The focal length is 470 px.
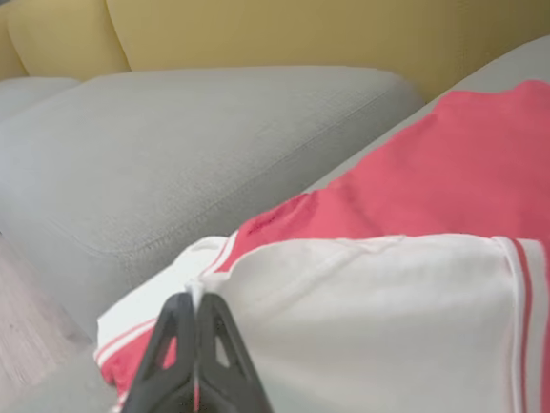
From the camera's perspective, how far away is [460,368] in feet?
0.500

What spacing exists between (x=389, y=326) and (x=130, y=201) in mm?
453

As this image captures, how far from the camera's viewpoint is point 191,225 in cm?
51.5

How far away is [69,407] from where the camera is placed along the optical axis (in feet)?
0.842

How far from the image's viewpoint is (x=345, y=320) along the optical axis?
14.9 cm

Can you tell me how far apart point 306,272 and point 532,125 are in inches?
12.33

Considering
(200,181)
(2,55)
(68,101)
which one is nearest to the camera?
(200,181)

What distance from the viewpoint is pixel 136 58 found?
1428 millimetres

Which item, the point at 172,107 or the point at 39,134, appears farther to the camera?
the point at 39,134

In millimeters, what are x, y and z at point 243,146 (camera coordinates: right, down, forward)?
(-41, -75, 607)

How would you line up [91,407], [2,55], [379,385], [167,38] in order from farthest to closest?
[2,55] > [167,38] > [91,407] > [379,385]

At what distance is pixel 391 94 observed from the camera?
708 millimetres

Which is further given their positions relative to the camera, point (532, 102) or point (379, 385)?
point (532, 102)

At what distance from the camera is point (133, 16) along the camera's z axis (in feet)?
4.386

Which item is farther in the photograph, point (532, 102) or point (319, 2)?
point (319, 2)

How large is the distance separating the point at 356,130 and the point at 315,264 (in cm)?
51.5

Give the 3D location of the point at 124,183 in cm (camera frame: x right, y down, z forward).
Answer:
(-19.4, -3.1, 58.9)

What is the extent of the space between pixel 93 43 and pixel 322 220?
1492 millimetres

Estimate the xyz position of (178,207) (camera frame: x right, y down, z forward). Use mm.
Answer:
(-109, 0, 527)

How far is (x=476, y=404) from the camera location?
149mm

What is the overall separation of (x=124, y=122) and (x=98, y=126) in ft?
0.211

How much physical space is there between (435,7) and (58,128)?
68.4 cm

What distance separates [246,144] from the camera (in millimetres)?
610
